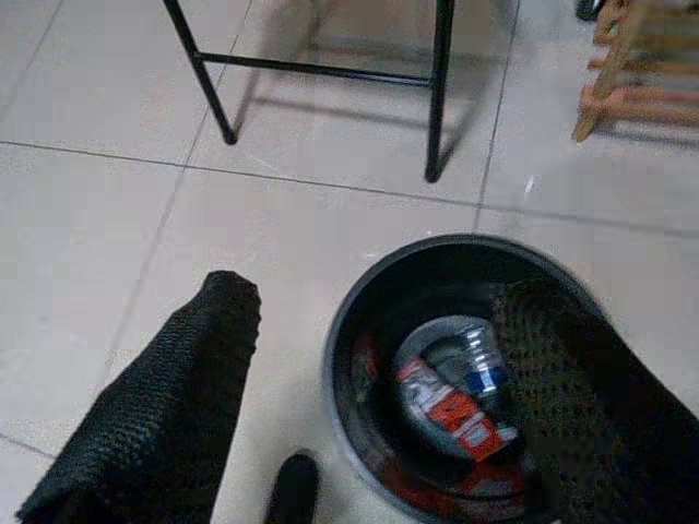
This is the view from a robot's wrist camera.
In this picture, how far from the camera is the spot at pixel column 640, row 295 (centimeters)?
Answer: 60.0 centimeters
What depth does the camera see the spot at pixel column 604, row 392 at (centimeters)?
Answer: 6.4 centimeters
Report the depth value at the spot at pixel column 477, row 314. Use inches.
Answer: 23.1 inches
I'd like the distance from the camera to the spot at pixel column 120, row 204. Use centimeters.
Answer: 86.0 centimeters
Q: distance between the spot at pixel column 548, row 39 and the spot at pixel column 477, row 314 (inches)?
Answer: 19.7 inches
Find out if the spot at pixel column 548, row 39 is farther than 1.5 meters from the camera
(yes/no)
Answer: no
